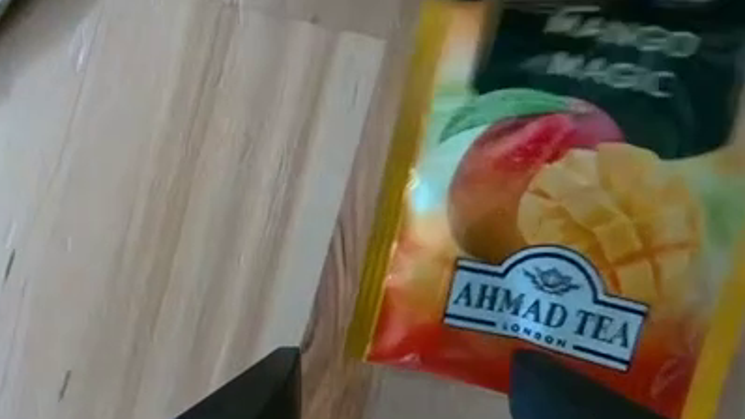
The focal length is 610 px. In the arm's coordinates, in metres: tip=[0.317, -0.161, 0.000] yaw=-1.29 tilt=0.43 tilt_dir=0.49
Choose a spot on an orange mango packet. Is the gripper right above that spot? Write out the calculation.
Orange mango packet: at (583, 216)
Going straight down, the gripper lands at: (419, 380)
Gap right in the image ≈ 0.025 m
Gap up in the image ≈ 0.026 m
Image right, in the arm's axes = (cos(yaw), sin(yaw)) = (cos(-1.29), sin(-1.29)) = (0.277, -0.961)
Image up, in the arm's axes = (-sin(yaw), cos(yaw)) = (0.961, 0.277)
Move = gap right × image right + gap up × image up = 0.025 × (0.277, -0.961) + 0.026 × (0.961, 0.277) = (0.032, -0.017) m
New position = tip + move = (0.317, -0.161) + (0.032, -0.017) = (0.349, -0.178) m
Distance to move = √(0.032² + (-0.017)²) = 0.036 m
Lined up (within 0.02 m)? 0.036 ≥ 0.02, so no
